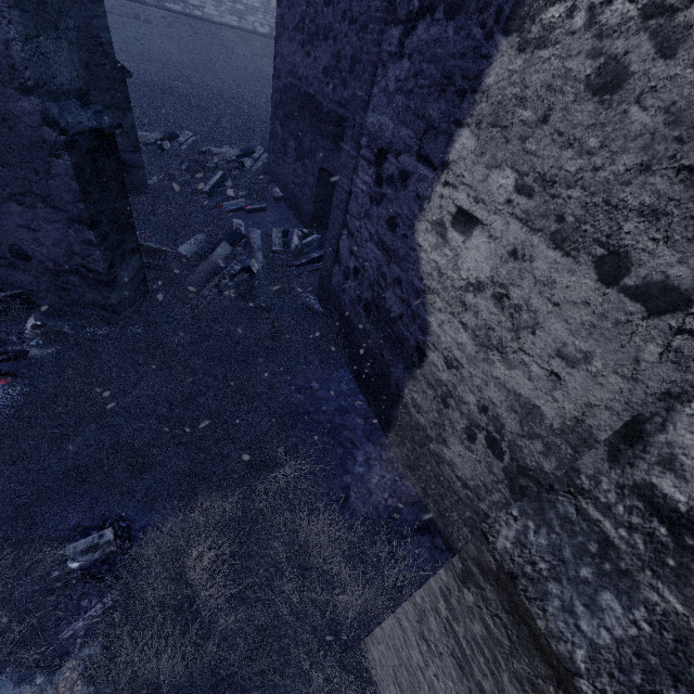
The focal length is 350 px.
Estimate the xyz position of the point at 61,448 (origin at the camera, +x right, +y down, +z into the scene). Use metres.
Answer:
(-2.30, 0.81, 2.79)

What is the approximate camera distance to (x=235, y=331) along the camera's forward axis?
4477 mm

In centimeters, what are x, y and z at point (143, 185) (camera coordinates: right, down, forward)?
(-373, -295, 637)

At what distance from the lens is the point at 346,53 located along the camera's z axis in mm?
5137

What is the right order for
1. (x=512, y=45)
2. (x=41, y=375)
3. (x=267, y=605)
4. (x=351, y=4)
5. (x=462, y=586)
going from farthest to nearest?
(x=351, y=4), (x=41, y=375), (x=267, y=605), (x=512, y=45), (x=462, y=586)

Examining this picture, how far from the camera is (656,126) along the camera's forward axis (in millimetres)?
1484

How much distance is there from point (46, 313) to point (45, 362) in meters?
0.84

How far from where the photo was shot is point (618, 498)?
79 cm

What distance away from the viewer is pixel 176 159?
28.3 feet

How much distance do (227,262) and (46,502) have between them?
371 centimetres

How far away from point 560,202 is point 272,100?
889 cm

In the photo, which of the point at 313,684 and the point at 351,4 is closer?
the point at 313,684

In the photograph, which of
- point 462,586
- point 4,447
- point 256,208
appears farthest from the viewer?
point 256,208

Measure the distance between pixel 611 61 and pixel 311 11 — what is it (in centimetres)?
645

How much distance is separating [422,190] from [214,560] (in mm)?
3282

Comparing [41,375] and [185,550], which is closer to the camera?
[185,550]

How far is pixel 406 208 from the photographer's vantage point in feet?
10.2

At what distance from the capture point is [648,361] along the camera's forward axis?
5.24 feet

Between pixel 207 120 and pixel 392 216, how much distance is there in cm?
1286

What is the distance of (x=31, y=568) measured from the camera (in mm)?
2254

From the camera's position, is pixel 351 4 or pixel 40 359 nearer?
pixel 40 359

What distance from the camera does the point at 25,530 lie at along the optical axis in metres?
2.32

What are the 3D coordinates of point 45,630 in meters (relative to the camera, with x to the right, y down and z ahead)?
(-1.79, 1.68, 2.05)
